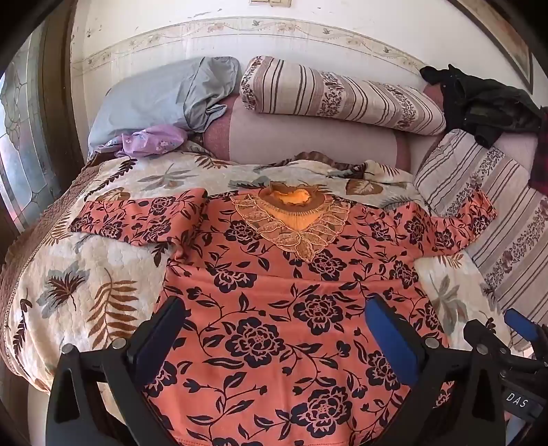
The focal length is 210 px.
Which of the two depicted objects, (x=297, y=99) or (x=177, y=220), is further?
(x=297, y=99)

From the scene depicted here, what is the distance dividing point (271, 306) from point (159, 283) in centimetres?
18.9

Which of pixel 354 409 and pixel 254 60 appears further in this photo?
pixel 254 60

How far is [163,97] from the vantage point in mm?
608

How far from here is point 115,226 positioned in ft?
1.232

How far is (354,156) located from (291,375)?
695mm

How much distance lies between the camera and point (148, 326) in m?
0.074

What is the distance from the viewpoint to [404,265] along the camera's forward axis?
377mm

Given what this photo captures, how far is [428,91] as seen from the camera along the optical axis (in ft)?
2.332

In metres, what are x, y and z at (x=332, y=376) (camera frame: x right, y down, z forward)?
(0.076, 0.196, 0.213)

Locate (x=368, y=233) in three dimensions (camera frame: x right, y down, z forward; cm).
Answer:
(21.8, 2.3, 45.5)

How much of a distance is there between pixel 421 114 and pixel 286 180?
55.1cm

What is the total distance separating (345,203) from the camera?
0.528 meters

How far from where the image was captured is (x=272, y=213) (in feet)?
1.549

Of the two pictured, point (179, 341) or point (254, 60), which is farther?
point (254, 60)

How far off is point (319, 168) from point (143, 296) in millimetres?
605

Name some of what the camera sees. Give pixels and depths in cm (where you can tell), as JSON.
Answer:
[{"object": "bolster", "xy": [344, 96], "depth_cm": 53.0}, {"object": "leaf-print quilt", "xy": [84, 275]}, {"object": "grey-blue pillow", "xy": [153, 99], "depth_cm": 60.8}, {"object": "golden embroidered collar", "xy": [292, 219], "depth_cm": 46.5}]

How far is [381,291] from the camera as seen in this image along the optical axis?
326 mm
